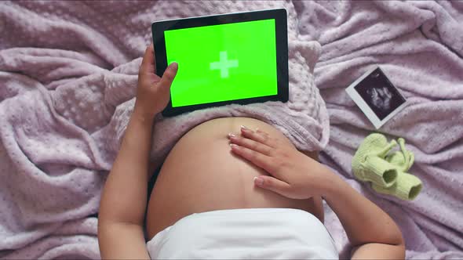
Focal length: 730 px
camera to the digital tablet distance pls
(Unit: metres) About 1.26 m.
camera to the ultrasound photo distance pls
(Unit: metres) About 1.50 m.
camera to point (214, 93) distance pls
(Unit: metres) About 1.28 m.
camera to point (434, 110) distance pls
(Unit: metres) About 1.47 m.
